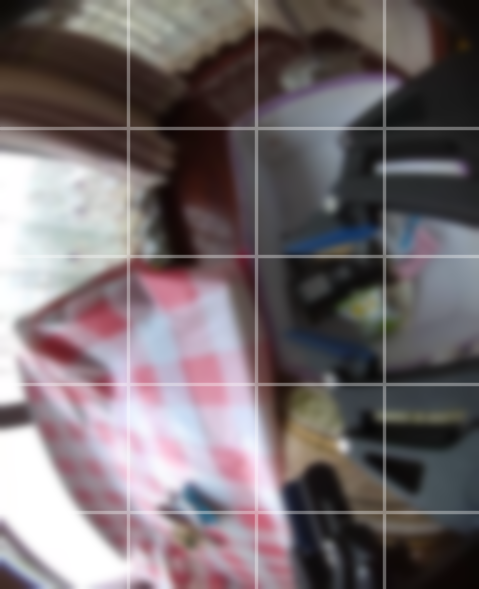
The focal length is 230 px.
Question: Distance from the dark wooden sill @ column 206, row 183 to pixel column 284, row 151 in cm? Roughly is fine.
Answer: 85 cm

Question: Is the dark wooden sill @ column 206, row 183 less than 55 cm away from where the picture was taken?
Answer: no

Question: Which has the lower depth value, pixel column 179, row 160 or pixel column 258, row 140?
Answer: pixel column 258, row 140

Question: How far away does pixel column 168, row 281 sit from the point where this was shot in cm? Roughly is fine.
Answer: 23 cm

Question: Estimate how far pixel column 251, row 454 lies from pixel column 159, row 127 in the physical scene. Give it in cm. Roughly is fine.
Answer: 166 cm

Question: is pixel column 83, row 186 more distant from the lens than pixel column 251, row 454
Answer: yes

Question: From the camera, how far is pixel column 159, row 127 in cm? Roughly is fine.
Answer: 116 cm

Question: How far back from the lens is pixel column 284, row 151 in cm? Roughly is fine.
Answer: 30 cm

